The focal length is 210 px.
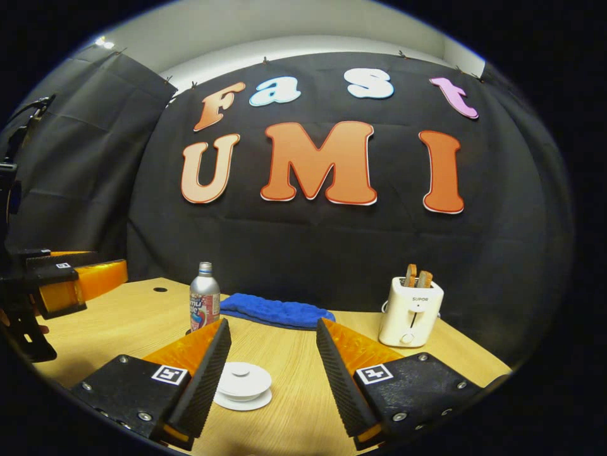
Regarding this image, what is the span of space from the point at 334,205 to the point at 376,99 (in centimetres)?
49.7

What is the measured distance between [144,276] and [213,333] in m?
0.975

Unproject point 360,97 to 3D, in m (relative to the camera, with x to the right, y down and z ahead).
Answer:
(0.236, -0.546, 0.585)

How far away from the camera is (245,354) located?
317 mm

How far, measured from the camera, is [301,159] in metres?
0.621

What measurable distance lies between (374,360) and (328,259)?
524 millimetres

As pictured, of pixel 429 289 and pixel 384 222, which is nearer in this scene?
pixel 429 289

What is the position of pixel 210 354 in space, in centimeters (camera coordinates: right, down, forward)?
(-4.8, 8.1, 8.3)

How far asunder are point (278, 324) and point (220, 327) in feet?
1.383

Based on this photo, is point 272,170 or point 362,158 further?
point 272,170

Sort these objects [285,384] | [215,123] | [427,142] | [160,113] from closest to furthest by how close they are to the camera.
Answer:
[285,384], [427,142], [215,123], [160,113]

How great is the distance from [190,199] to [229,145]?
29.6cm

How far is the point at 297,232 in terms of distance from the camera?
2.037ft

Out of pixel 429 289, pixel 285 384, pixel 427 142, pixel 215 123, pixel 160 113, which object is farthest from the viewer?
pixel 160 113

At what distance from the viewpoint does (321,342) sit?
122mm

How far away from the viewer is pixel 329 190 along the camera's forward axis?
23.37 inches

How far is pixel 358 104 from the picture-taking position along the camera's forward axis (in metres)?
0.583

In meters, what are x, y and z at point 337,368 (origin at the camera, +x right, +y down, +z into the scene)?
(0.022, 0.081, 0.079)

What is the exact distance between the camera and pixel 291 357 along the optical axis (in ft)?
1.087

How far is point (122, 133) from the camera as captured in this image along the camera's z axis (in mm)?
637

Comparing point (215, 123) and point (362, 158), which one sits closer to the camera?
point (362, 158)

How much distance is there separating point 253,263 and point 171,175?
2.047 feet

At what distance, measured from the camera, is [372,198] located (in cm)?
55.8
